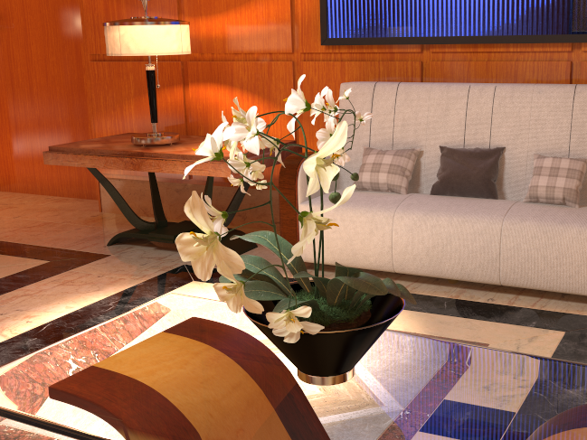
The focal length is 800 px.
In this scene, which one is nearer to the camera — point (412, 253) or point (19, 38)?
point (412, 253)

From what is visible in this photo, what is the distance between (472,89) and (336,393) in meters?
2.69

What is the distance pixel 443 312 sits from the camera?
136 inches

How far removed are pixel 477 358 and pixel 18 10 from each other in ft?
17.7

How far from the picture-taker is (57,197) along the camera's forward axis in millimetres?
6368

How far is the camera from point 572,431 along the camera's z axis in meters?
1.40

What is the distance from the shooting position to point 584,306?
345cm

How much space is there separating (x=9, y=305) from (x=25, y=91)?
2.97 meters

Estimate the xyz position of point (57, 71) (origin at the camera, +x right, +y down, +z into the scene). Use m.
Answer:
(-1.74, -1.10, 6.12)

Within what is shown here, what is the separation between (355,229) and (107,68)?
7.82ft

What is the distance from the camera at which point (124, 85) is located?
211 inches

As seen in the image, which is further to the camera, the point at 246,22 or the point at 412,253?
the point at 246,22

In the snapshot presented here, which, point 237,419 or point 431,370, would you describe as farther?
point 431,370

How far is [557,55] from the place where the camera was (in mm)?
3984

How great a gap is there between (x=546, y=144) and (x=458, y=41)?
2.51 feet

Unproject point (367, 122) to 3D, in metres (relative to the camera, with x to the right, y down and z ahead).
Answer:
(0.39, -0.52, 4.24)

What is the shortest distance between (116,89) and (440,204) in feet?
8.51

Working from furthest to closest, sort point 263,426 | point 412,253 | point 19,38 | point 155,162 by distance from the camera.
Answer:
point 19,38 > point 155,162 > point 412,253 > point 263,426

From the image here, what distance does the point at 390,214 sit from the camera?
381cm

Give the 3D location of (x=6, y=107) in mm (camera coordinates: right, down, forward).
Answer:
(-2225, -879, 6458)

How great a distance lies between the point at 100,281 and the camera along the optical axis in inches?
162

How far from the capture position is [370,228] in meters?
3.86

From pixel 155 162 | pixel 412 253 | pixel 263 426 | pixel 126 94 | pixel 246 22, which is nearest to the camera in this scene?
pixel 263 426
